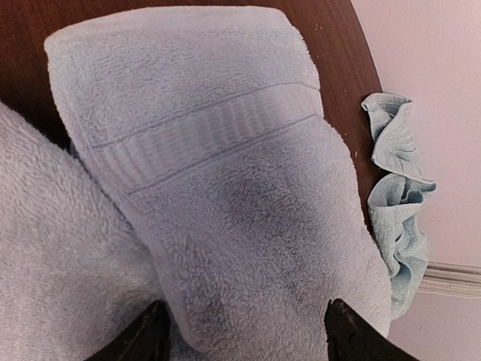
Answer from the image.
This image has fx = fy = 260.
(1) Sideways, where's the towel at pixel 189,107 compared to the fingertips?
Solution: left by 2.4 cm
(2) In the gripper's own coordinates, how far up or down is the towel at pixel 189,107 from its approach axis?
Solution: up by 7.4 cm
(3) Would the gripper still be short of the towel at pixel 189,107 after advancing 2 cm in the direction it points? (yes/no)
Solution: yes
